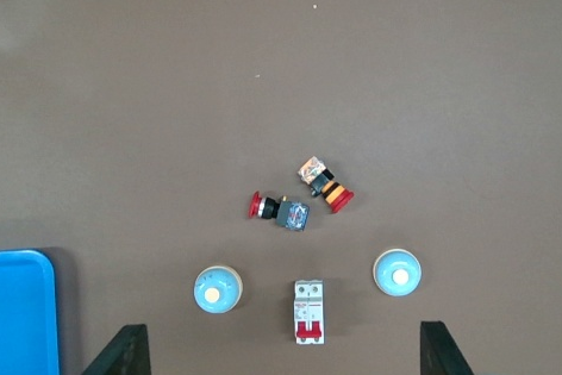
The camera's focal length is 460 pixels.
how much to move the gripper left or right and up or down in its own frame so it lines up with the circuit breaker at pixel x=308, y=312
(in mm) Shift 7 mm right and 171 mm down.
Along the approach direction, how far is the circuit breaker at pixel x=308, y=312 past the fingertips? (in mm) Roughly 390 mm ahead of the tips.
